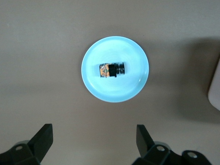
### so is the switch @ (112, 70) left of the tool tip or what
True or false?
false

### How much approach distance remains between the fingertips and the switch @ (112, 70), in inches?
That'd be 8.7 in.

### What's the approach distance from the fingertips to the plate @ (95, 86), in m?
The plate @ (95, 86) is 0.257 m ahead.

